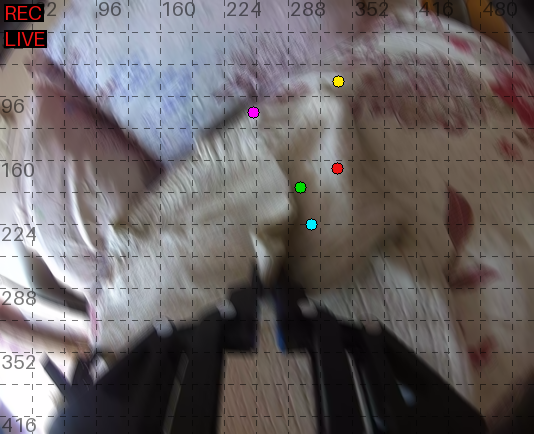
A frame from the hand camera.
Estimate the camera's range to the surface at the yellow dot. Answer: 16.8 centimeters.
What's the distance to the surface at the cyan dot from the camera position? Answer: 11.2 centimeters.
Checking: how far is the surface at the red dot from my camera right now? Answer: 11.3 centimeters.
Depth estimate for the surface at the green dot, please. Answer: 12.9 centimeters.
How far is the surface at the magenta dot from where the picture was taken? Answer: 21.3 centimeters.
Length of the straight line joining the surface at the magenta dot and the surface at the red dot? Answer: 14.7 centimeters.
